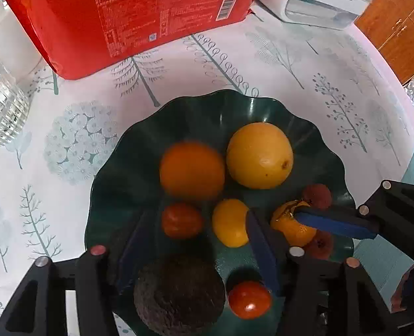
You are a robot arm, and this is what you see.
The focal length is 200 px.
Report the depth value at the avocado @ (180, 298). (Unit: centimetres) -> I'd say 9.6 cm.
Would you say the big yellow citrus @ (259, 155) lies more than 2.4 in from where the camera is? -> yep
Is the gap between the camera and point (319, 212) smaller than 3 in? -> nope
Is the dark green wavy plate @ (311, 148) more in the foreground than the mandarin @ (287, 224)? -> nope
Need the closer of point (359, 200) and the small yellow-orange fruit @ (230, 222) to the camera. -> The small yellow-orange fruit @ (230, 222) is nearer.
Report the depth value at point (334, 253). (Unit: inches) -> I'd estimate 6.4 in.
